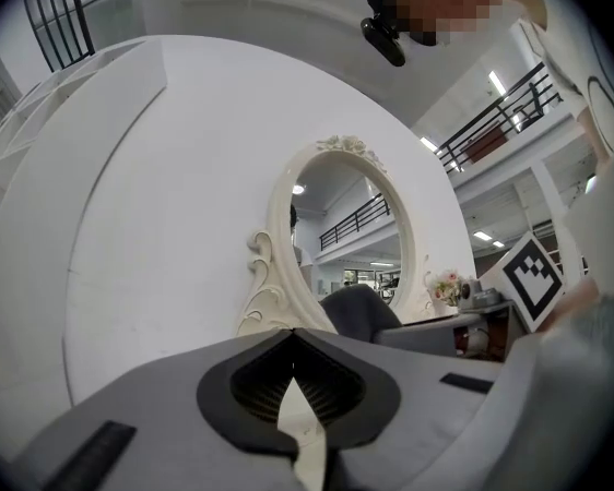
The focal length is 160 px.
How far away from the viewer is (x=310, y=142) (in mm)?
558

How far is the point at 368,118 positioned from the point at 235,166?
87.3 cm

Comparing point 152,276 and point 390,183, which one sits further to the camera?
point 390,183

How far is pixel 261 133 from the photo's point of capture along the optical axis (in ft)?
1.62

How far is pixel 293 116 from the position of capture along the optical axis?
0.58 meters

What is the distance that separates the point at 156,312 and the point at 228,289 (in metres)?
0.18

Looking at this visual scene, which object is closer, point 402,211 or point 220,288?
point 220,288

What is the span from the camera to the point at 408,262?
560mm

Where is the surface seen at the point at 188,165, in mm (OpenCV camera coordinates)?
(-340, -237, 379)

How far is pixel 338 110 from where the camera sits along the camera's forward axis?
0.71m

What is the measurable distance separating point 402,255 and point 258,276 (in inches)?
20.78

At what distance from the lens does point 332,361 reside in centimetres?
6.9

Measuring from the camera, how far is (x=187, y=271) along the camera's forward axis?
322 mm

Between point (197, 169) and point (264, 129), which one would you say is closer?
point (197, 169)

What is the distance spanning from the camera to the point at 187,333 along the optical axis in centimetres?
28.6

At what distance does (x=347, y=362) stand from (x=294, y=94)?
0.99m

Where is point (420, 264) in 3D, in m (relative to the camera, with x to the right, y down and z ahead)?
(0.408, 0.068, 0.538)

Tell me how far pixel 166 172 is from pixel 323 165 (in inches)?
20.00

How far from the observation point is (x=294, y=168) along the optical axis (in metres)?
0.45

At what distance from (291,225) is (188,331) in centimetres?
35.0

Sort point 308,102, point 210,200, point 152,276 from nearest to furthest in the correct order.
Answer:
point 152,276
point 210,200
point 308,102

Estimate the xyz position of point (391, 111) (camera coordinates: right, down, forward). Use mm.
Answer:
(2317, -3514, 3444)

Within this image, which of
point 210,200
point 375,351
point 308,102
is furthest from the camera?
point 308,102
